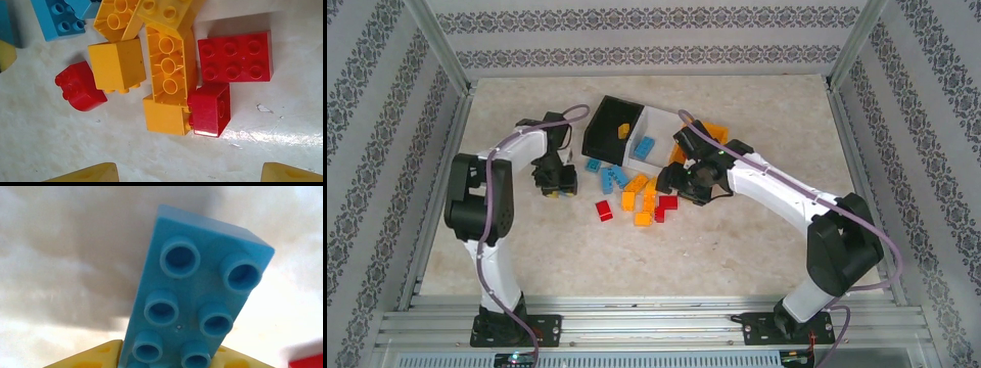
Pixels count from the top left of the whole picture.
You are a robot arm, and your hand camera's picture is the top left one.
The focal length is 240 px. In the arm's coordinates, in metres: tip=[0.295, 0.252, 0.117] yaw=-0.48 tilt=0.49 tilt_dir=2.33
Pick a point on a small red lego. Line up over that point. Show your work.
Small red lego: pixel (209, 110)
Where the gripper would land: (252, 92)
Gap right in the picture ≈ -0.021 m
Gap up in the picture ≈ -0.007 m
Picture right, in the arm's axes = (cos(yaw), sin(yaw)) = (cos(-0.48), sin(-0.48)) = (0.887, -0.462)
Picture up, in the arm's axes = (-sin(yaw), cos(yaw)) = (0.462, 0.887)
Move = gap right * picture right + gap up * picture up = -0.021 * (0.887, -0.462) + (-0.007) * (0.462, 0.887) = (-0.022, 0.003) m
Goal = tip + move = (0.295, 0.252) + (-0.022, 0.003) = (0.273, 0.255) m
Length of the move = sqrt((-0.022)^2 + 0.003^2) = 0.022 m
Already lined up (within 0.02 m)? 0.022 >= 0.02, so no
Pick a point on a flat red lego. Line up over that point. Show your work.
Flat red lego: pixel (236, 58)
Where the gripper would land: (252, 92)
Gap right in the picture ≈ -0.009 m
Gap up in the picture ≈ 0.029 m
Picture right, in the arm's axes = (cos(yaw), sin(yaw)) = (cos(-0.48), sin(-0.48)) = (0.887, -0.462)
Picture up, in the arm's axes = (-sin(yaw), cos(yaw)) = (0.462, 0.887)
Move = gap right * picture right + gap up * picture up = -0.009 * (0.887, -0.462) + 0.029 * (0.462, 0.887) = (0.005, 0.030) m
Goal = tip + move = (0.295, 0.252) + (0.005, 0.030) = (0.300, 0.282) m
Length of the move = sqrt(0.005^2 + 0.030^2) = 0.030 m
Already lined up (within 0.02 m)? 0.030 >= 0.02, so no
